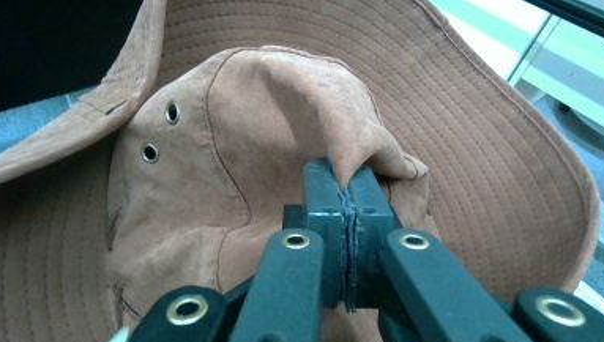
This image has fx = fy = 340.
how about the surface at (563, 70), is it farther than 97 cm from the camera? yes
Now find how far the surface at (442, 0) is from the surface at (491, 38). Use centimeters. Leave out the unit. 25
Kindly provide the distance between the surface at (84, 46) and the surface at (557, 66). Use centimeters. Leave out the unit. 172
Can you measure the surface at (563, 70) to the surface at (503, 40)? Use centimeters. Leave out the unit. 24
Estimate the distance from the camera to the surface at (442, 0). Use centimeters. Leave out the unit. 138
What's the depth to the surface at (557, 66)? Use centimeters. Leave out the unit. 124
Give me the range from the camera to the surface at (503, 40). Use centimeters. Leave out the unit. 129
